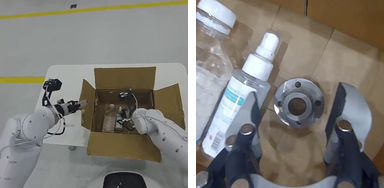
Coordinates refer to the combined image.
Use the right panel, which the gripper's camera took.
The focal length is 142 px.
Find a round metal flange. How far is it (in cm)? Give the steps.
Location: (299, 105)
Endpoints: (274, 103), (324, 103)
Size in the image = 324 - 274 = 50 px
Actual size: about 5.4 cm
Depth = focal length * actual size / size in the image = 142 * 5.4 / 50 = 15.3 cm
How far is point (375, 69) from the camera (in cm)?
14.8
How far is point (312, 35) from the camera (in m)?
0.146
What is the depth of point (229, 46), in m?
0.151
